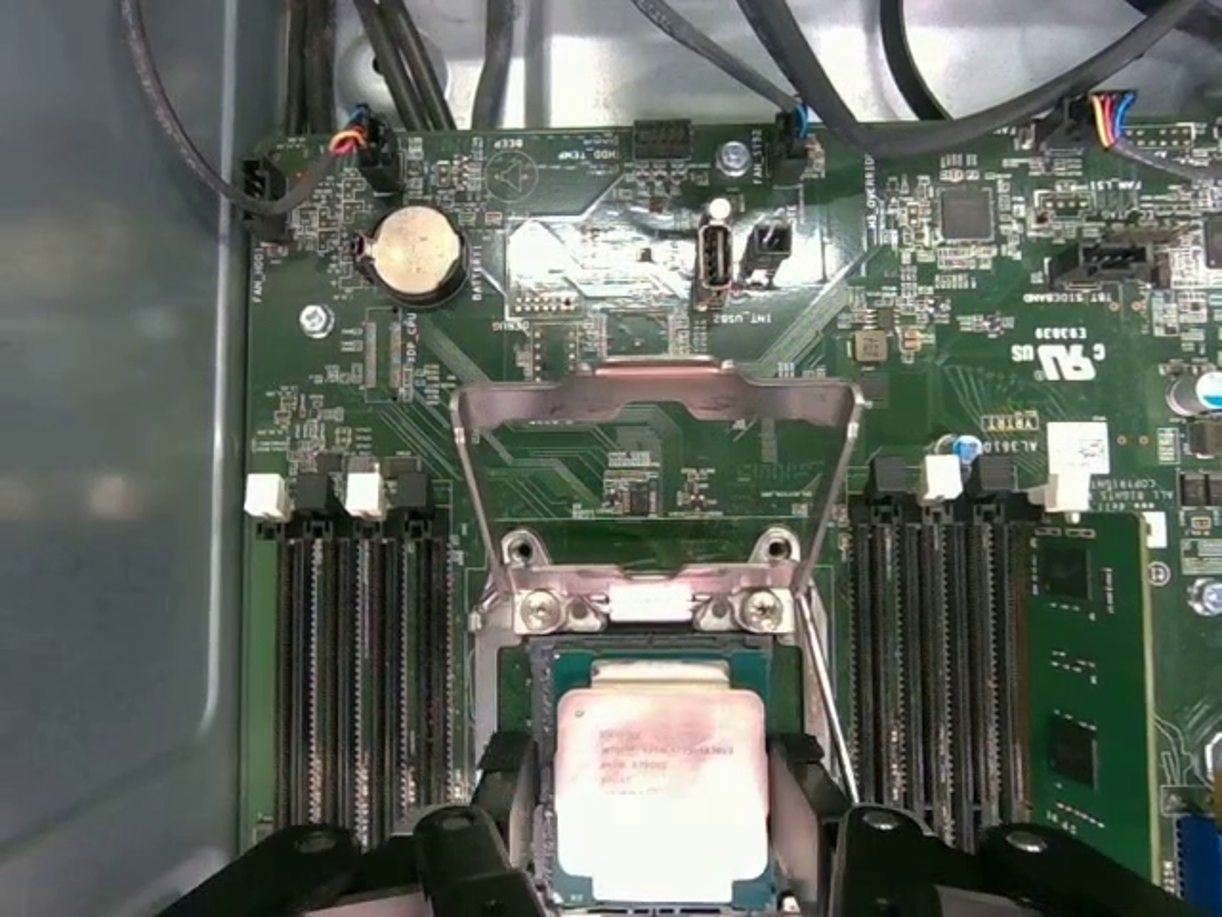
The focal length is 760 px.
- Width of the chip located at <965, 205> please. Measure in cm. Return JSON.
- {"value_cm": 1.2}
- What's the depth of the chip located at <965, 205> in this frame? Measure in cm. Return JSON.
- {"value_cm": 16.9}
